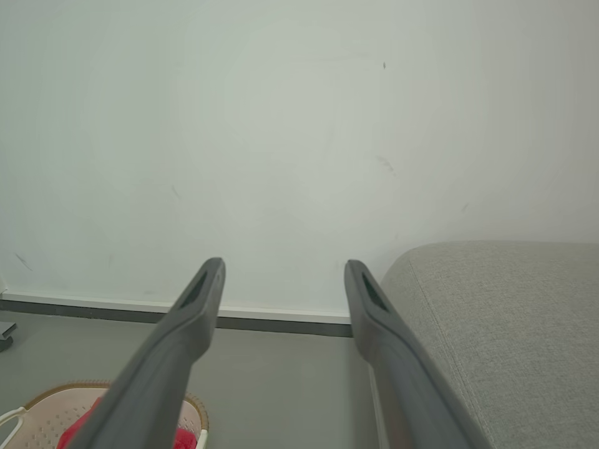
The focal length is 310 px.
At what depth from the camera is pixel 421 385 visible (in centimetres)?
6.3

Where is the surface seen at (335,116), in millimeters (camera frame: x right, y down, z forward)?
(62, -192, 563)

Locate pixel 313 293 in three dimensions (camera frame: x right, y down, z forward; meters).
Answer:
(0.031, 0.165, 0.722)

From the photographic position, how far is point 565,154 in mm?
550

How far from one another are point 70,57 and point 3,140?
0.263 m

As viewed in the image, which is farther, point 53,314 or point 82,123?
point 53,314

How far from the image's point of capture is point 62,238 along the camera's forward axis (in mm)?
719

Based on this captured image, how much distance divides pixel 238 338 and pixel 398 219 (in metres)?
0.480

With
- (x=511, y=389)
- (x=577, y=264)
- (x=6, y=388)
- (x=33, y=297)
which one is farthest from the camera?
(x=33, y=297)

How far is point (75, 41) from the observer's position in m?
0.546

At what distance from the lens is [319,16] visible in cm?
50.6

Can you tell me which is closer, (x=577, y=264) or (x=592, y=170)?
(x=577, y=264)

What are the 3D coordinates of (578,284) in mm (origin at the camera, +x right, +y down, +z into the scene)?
(314, 67, 340)

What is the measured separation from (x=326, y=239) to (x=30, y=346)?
0.792 metres

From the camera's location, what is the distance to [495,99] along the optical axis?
528 mm

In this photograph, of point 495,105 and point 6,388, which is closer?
point 495,105

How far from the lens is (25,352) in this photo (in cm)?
69.4

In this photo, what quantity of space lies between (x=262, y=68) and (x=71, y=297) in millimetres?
771

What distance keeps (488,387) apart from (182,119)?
2.010ft

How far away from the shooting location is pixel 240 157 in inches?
23.85

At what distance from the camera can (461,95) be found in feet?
1.743

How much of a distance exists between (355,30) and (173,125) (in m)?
0.362

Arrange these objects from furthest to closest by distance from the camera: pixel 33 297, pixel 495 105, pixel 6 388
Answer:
pixel 33 297
pixel 6 388
pixel 495 105
